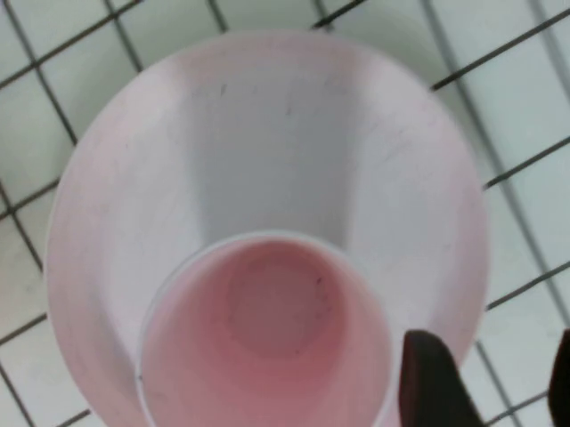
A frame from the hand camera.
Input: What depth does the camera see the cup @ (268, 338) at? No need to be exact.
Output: That's 0.27m.
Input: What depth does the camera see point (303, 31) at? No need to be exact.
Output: That's 0.26m.
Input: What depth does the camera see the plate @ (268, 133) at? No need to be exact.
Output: That's 0.27m.
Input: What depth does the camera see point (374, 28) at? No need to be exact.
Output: That's 0.26m.
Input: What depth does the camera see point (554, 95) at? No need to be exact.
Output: That's 0.26m.
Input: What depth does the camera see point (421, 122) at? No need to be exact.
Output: That's 0.26m.
